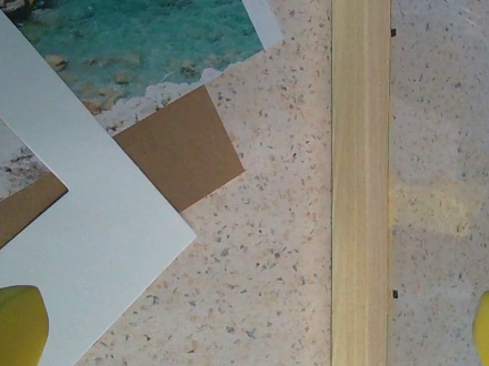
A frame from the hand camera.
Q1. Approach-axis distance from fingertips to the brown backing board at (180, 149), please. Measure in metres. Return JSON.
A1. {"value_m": 0.099}

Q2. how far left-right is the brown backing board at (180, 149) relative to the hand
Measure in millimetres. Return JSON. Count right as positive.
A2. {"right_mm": -34}

